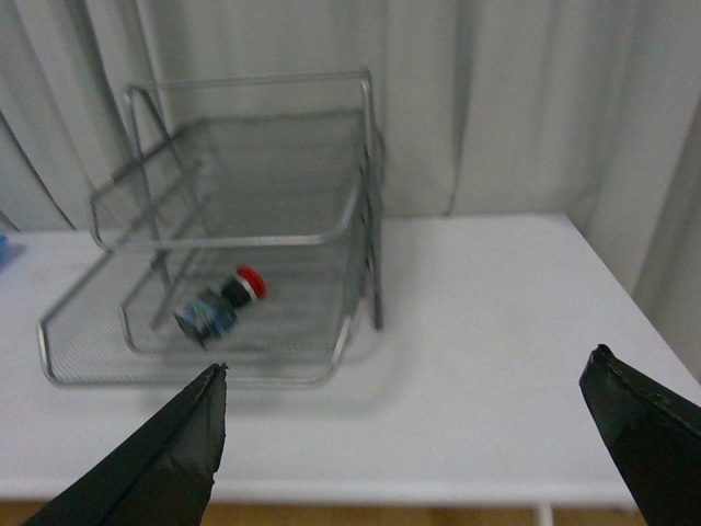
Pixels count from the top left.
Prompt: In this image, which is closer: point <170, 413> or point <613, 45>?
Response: Point <170, 413>.

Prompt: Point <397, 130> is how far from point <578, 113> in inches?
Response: 10.0 in.

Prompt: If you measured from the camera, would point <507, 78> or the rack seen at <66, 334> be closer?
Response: The rack seen at <66, 334>.

